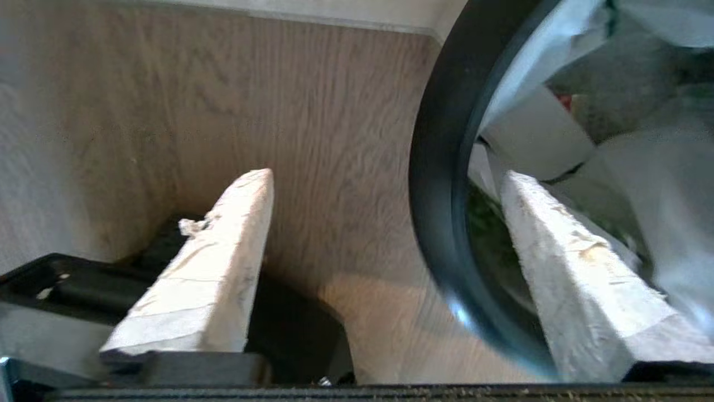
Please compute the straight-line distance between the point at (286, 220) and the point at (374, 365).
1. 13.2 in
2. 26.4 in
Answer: 1
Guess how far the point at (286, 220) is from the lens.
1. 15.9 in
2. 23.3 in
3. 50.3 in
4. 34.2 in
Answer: 2
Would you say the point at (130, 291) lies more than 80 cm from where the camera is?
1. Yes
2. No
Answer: 2
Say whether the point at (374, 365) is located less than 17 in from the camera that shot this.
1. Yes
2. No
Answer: 2
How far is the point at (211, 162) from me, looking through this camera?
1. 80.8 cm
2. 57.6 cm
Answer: 2
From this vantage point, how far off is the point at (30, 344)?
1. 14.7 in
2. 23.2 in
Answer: 1
